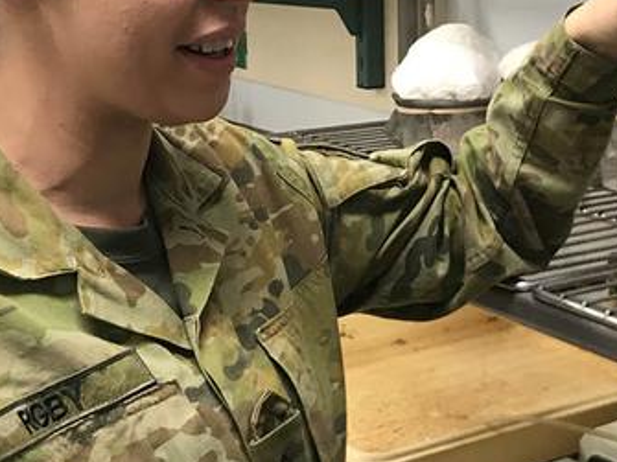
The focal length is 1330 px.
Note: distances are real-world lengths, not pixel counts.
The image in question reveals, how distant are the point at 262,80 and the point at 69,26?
174 cm

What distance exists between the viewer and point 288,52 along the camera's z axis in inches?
102

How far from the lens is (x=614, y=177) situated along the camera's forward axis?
1.45 metres

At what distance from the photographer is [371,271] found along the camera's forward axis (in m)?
1.31

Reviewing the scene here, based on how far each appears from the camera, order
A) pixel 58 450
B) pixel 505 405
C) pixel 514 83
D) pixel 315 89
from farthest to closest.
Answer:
1. pixel 315 89
2. pixel 505 405
3. pixel 514 83
4. pixel 58 450

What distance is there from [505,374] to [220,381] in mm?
841

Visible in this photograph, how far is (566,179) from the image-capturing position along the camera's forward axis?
1.26 meters

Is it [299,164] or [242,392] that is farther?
[299,164]

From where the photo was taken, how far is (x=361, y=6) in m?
2.22

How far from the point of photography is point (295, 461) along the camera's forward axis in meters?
1.08

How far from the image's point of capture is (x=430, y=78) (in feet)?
5.03

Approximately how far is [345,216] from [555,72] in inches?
9.7

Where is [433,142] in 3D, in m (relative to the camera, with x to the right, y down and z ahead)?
(0.13, -0.09, 1.36)

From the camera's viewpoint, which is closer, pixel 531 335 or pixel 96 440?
pixel 96 440

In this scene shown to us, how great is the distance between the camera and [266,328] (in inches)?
43.5

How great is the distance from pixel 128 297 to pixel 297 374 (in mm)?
164

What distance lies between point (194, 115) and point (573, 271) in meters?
0.53

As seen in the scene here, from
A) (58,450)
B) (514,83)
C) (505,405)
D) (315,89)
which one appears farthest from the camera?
(315,89)

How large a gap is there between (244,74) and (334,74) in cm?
40

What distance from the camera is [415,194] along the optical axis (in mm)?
1301

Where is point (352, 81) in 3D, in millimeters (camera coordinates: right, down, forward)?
(80, -269, 2392)

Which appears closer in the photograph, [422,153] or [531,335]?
[422,153]

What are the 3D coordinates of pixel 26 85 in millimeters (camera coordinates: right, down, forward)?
(-215, -112, 1041)
